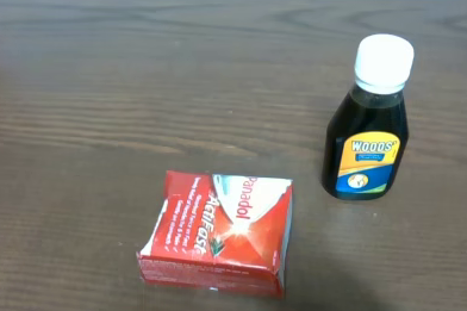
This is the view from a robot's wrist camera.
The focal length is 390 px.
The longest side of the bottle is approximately 11.2cm.
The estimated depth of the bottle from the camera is 23.4cm.
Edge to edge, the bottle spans 4.6cm.
